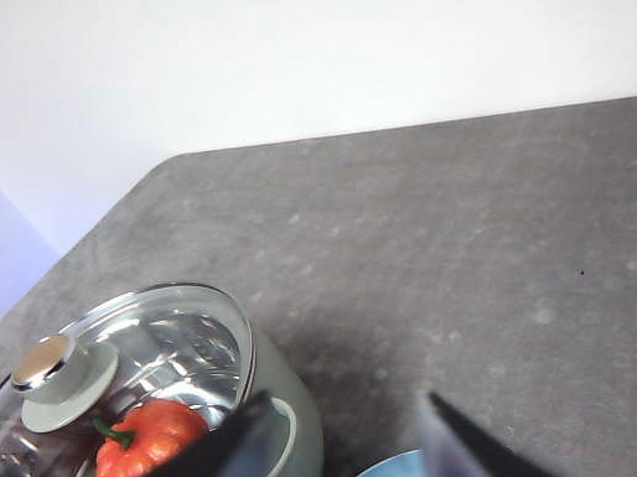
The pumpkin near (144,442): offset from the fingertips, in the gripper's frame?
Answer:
left by 14.0 cm, down by 16.5 cm and forward by 21.3 cm
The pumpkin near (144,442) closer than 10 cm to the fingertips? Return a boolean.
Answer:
false
